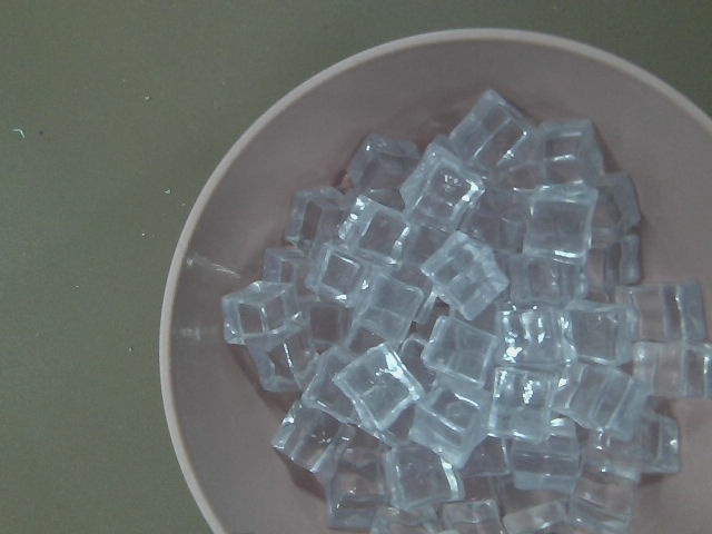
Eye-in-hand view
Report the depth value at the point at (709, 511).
The camera is 175 millimetres from the point at (709, 511).
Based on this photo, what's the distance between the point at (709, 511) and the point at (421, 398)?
Just about 104 millimetres.
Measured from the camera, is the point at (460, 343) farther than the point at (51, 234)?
No
